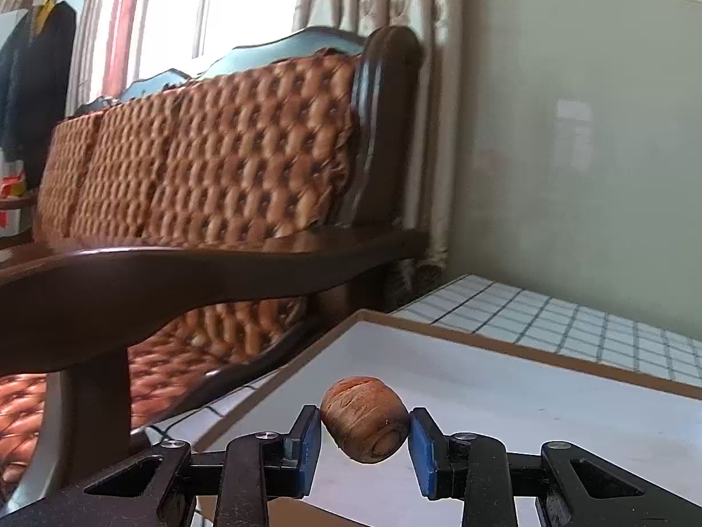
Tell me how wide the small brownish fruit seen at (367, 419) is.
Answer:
0.026 m.
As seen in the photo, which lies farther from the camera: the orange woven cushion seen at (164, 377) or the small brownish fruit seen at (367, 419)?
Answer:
The orange woven cushion.
